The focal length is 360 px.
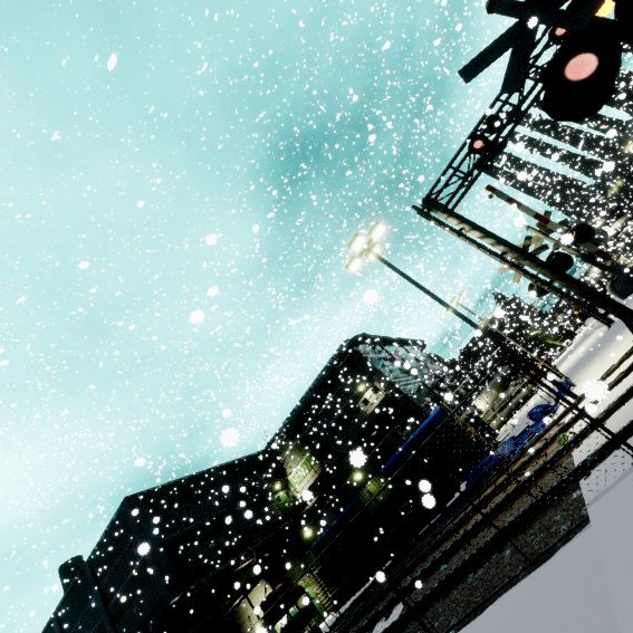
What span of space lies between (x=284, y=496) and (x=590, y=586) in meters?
35.9

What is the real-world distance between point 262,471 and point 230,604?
57.0 ft

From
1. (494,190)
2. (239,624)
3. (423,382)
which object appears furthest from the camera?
(423,382)

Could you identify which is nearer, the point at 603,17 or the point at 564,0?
the point at 603,17

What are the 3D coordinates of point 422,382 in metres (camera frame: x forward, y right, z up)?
(38.97, 11.39, -7.19)

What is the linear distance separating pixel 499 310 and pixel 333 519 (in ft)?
82.5

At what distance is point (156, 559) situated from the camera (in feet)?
77.6

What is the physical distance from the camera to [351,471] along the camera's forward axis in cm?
3152

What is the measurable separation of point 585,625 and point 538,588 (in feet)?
3.17

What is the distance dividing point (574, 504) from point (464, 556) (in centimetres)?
352

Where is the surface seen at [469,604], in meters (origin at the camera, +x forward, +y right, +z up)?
(5.67, 2.43, -4.60)

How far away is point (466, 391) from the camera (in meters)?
48.8

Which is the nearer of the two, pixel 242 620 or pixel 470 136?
pixel 470 136

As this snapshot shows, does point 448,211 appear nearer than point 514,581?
No

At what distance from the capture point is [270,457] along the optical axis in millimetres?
39114

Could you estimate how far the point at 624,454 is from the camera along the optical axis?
522cm

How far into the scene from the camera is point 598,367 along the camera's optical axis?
45.1 ft

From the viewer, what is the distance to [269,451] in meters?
39.2

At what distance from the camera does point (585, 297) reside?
1236 centimetres

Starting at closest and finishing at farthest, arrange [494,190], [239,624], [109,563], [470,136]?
[470,136] → [494,190] → [239,624] → [109,563]

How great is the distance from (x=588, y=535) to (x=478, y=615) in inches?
81.1

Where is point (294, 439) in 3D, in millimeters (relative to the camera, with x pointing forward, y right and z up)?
(37701, -2449, -13160)

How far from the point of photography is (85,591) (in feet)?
92.3
